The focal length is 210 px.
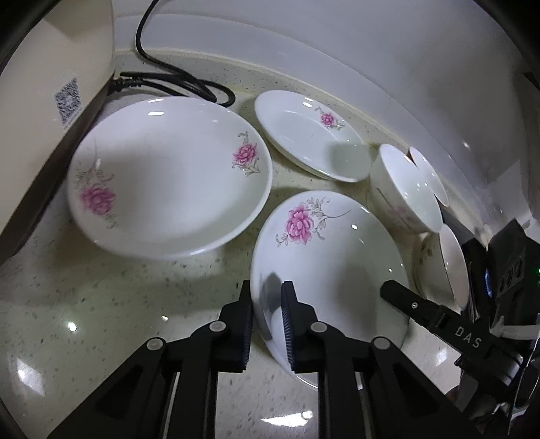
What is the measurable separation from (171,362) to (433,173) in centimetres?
37.8

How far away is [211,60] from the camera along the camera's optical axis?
176mm

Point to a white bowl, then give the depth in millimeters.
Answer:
[405, 189], 215 millimeters

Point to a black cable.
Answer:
(176, 81)

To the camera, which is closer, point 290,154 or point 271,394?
point 271,394

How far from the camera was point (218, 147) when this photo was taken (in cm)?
15.5

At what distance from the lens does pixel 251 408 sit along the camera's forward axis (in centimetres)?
8.7

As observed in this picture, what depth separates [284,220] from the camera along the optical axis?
13.5 cm

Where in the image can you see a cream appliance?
(44,101)

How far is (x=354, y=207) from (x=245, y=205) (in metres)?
0.092

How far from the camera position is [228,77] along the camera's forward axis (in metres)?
0.196

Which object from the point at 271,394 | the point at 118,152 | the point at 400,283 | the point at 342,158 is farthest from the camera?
the point at 342,158

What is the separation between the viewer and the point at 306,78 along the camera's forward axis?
207mm

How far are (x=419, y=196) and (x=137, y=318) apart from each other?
293 mm

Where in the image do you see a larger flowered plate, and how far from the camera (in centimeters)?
(169, 182), 13.0 centimeters

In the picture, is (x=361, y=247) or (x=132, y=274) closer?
(x=132, y=274)

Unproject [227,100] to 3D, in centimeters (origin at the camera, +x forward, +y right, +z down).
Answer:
(19.4, -4.4, -14.1)

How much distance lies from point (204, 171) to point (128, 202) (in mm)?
60

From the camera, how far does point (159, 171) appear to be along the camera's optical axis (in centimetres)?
13.1

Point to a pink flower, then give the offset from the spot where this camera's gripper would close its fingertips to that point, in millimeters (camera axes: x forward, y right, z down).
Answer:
(299, 224), offset (15, 23, -38)

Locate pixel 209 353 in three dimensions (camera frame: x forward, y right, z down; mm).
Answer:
(62, -21, 44)

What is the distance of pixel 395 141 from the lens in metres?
0.286
